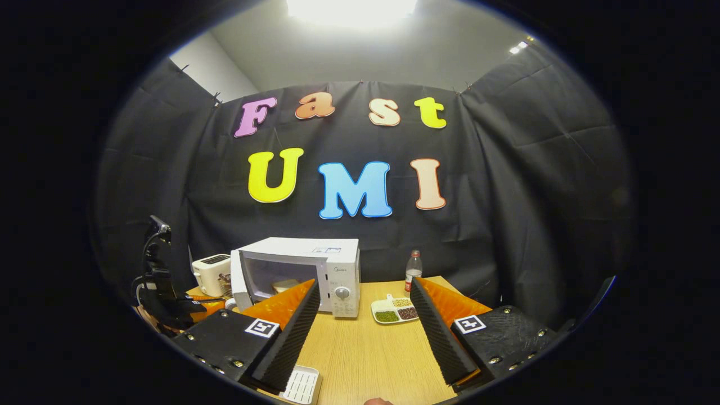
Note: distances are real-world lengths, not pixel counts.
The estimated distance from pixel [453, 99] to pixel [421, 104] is 26 centimeters.
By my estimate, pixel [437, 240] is 83 centimeters from the camera.
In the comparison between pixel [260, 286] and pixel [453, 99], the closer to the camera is pixel [260, 286].
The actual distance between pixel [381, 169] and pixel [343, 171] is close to 18 centimeters.
